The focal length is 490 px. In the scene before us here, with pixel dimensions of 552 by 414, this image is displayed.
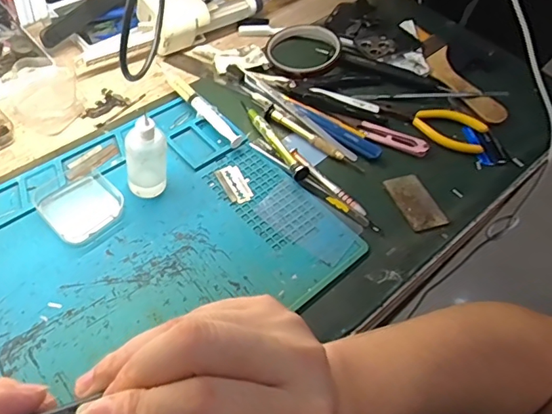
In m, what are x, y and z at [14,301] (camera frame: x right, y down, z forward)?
(-0.200, 0.073, 0.349)

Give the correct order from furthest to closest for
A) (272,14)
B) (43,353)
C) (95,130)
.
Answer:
(272,14) → (95,130) → (43,353)

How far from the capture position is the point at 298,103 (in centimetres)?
52.6

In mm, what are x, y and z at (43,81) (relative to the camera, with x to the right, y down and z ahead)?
(-242, -131, 477)

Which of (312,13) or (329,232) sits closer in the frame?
(329,232)

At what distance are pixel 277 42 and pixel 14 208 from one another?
1.215 ft

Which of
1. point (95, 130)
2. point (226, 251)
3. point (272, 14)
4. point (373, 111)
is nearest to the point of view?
point (226, 251)

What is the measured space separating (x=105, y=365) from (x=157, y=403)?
4.5 cm

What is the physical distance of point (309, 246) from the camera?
43.1 cm

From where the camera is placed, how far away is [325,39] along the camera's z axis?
0.588 meters

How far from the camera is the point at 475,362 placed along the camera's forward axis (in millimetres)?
318

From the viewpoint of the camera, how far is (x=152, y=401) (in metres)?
0.169

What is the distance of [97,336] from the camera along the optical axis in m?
0.347

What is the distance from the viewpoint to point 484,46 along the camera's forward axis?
63.8cm

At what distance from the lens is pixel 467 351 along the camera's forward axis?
318 millimetres

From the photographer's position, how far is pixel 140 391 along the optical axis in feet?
0.576

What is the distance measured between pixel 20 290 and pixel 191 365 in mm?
247

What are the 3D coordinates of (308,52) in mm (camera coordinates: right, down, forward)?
(37, -187, 600)

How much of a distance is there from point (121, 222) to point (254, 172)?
0.137 m

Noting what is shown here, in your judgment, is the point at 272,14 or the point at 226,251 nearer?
the point at 226,251

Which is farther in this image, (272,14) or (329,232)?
(272,14)

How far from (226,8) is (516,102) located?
1.136 feet

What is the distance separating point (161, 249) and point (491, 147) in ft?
1.182
